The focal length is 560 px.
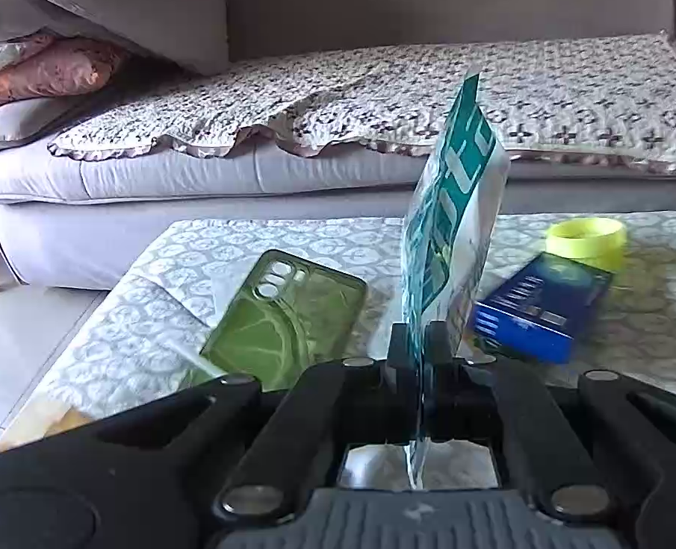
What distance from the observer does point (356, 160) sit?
0.686 m

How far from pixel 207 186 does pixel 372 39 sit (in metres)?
0.615

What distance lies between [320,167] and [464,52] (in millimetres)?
464

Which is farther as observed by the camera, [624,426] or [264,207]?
[264,207]

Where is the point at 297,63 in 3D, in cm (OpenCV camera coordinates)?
(-8.9, -41.9, 106.2)

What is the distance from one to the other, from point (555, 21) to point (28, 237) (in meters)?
1.143

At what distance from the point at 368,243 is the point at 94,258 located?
0.671 metres

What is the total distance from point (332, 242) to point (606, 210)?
1.462 ft

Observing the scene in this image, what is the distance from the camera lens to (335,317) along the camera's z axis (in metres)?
0.277

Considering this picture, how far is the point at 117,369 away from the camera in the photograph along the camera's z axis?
11.38 inches

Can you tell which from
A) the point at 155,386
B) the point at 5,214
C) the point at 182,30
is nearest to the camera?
the point at 155,386

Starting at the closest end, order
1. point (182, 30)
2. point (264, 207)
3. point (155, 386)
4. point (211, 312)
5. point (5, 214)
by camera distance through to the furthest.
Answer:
point (155, 386)
point (211, 312)
point (264, 207)
point (5, 214)
point (182, 30)

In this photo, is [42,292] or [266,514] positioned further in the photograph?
[42,292]

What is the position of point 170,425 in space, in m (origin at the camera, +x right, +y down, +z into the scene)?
(-0.027, 0.024, 0.085)

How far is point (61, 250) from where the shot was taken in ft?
2.908

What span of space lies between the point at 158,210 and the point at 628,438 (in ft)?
2.622

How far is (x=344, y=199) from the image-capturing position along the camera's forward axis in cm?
72.2

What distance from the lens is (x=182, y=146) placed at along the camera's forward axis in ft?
2.444

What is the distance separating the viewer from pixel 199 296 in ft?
1.112

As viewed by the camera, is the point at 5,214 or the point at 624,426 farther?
the point at 5,214

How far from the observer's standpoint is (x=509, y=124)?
0.647 meters

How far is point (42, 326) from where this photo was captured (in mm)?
956

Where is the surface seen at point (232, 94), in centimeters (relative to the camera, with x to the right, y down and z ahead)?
(-18.7, -30.4, 91.6)
